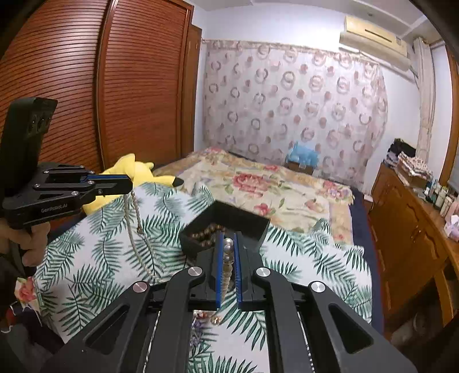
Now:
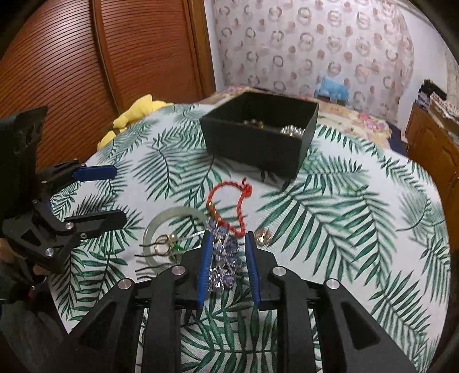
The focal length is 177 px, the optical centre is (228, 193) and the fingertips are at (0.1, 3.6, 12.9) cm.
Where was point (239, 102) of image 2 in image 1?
[209, 211]
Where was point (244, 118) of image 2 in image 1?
[210, 222]
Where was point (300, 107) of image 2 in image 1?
[257, 223]
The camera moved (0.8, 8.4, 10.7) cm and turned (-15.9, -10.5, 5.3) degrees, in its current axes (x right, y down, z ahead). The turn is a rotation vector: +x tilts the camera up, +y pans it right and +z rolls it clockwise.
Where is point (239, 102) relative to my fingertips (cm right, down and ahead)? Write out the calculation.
Match in image 1: (209, 211)
Lens distortion: too large to triangulate
Estimated depth: about 26.1 cm
Right of the camera: about 1.8 cm
Down from the camera: about -14.8 cm
From the fingertips = (right, down, depth) - fingertips = (1.8, -14.8, 26.1) - (0.1, 3.6, 12.9) = (1.7, -18.4, 13.2) cm
Between the fingers? no
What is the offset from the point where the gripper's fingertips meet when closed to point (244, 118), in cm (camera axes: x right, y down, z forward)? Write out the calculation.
Match in image 1: (210, 222)
Lens distortion: too large to triangulate
Estimated depth: about 28.8 cm
Right of the camera: about 2.8 cm
Down from the camera: about -13.0 cm
From the fingertips = (right, down, depth) - fingertips = (2.8, -13.0, 28.8) - (0.1, 3.6, 12.9) = (2.7, -16.6, 15.9) cm
Between the fingers? no
